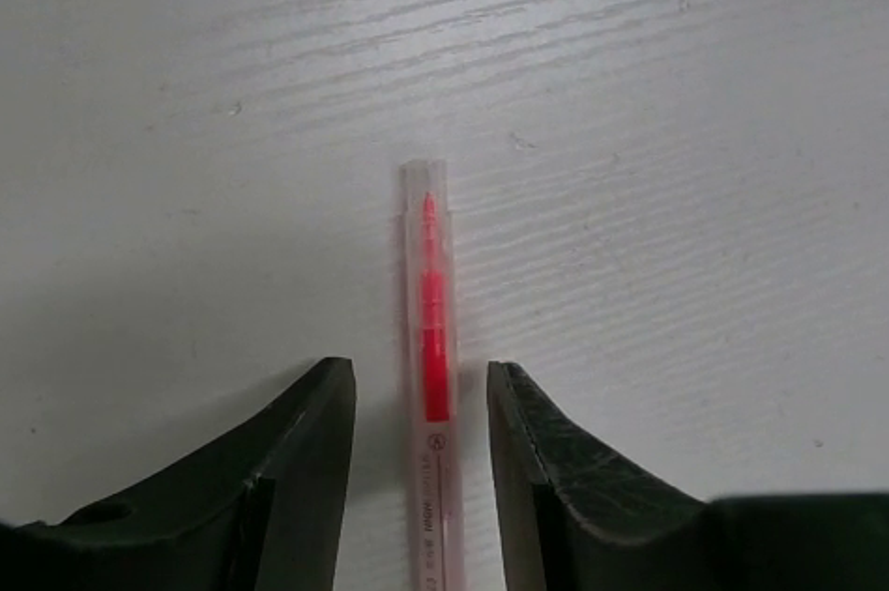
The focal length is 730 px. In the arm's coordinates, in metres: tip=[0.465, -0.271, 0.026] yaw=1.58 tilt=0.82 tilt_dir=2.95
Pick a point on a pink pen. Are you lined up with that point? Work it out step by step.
Pink pen: at (433, 378)
Where the gripper would land if lowered vertically: (413, 368)
Gap right in the picture ≈ 0.005 m
Gap up in the picture ≈ -0.003 m
Picture right, in the arm's axes = (cos(yaw), sin(yaw)) = (cos(1.58), sin(1.58)) = (-0.009, 1.000)
Picture up, in the arm's axes = (-sin(yaw), cos(yaw)) = (-1.000, -0.009)
Move = gap right × picture right + gap up × picture up = 0.005 × (-0.009, 1.000) + (-0.003) × (-1.000, -0.009) = (0.003, 0.005) m
New position = tip + move = (0.465, -0.271) + (0.003, 0.005) = (0.468, -0.266) m
Distance to move = √(0.003² + 0.005²) = 0.006 m
Lined up (within 0.02 m)? 0.006 < 0.02, so yes
